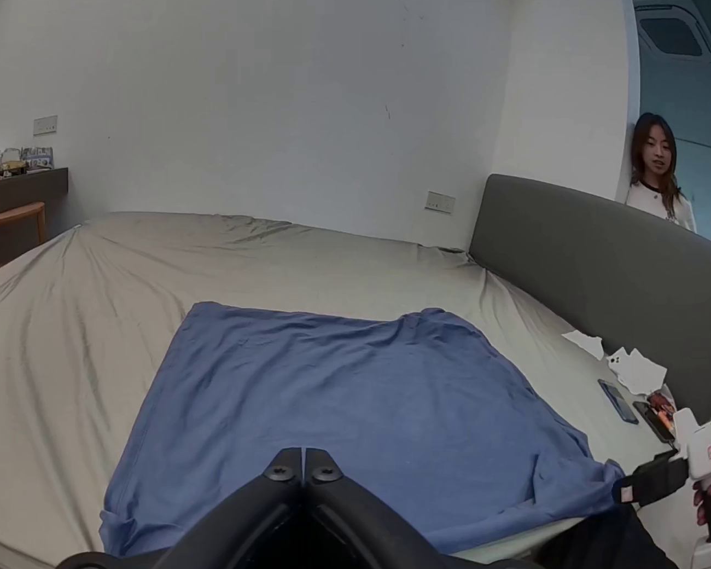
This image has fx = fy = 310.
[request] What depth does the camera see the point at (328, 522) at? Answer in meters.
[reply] 0.065
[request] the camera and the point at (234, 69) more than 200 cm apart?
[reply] no
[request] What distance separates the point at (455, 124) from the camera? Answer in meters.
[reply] 1.513
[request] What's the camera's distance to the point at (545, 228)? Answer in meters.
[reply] 1.220
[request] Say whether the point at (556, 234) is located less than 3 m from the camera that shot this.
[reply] yes
